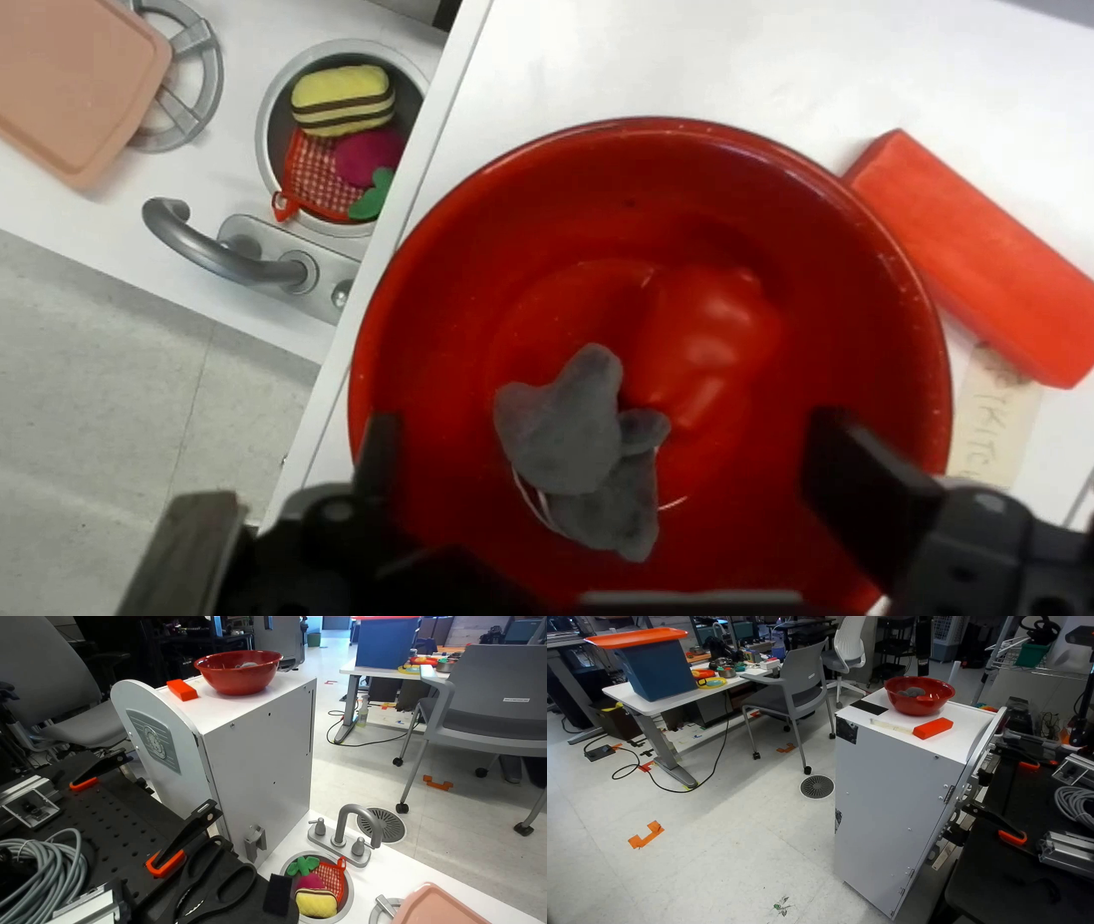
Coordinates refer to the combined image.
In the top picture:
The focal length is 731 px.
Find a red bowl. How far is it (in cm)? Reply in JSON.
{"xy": [446, 308], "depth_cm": 21.1}
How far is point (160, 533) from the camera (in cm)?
10.7
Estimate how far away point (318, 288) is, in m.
0.641
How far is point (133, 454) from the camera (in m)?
1.186
